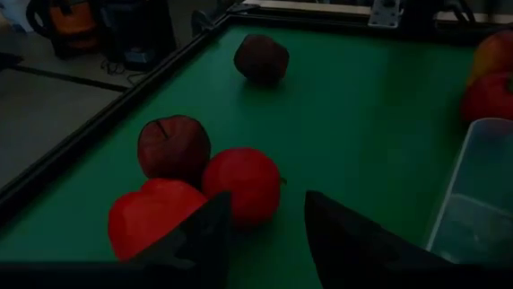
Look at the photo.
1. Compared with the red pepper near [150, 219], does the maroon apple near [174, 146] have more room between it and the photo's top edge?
No.
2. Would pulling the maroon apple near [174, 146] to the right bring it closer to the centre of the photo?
Yes.
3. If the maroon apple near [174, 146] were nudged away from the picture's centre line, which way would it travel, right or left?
Left.
